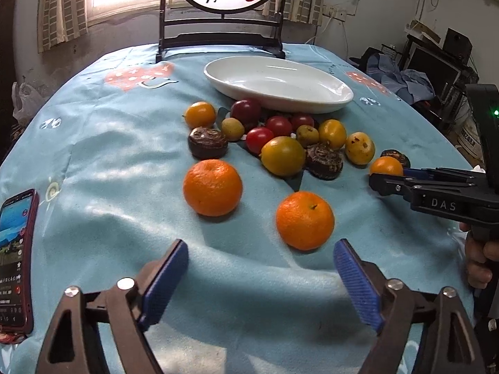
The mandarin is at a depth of 139 mm.
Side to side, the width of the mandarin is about 42 mm.
